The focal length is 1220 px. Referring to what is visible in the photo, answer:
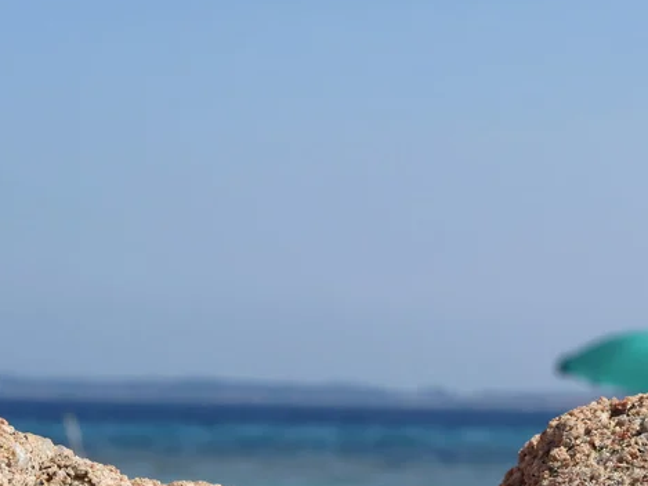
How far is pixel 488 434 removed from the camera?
69.0m

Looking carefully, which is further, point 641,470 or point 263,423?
point 263,423

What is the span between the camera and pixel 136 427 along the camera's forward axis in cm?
6636

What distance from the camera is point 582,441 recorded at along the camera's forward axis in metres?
3.68

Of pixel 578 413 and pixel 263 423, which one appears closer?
pixel 578 413

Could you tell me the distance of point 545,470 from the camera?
3668mm

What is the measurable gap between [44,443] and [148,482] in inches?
12.8

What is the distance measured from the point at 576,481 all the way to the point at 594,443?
0.60ft

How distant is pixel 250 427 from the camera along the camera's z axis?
67974mm

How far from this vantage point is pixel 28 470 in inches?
137

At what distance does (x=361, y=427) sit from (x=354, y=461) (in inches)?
1180

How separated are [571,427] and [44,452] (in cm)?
159

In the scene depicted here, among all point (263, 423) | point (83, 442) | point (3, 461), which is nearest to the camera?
point (3, 461)

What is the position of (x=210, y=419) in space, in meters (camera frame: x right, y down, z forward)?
(-7.34, 11.42, 79.22)

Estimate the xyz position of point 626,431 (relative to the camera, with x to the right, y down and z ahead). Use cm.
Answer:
(91, 57, 367)

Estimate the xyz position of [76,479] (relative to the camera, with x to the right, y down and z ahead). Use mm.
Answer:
(-704, 674, 3485)

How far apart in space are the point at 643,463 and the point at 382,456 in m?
42.7

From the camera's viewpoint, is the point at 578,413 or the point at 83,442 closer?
the point at 578,413

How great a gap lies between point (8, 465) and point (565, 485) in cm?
159

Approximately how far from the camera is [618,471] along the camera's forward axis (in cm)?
351

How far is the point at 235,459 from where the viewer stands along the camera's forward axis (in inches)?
1616

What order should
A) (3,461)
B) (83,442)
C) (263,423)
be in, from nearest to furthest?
(3,461)
(83,442)
(263,423)

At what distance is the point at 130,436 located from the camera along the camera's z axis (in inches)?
2190
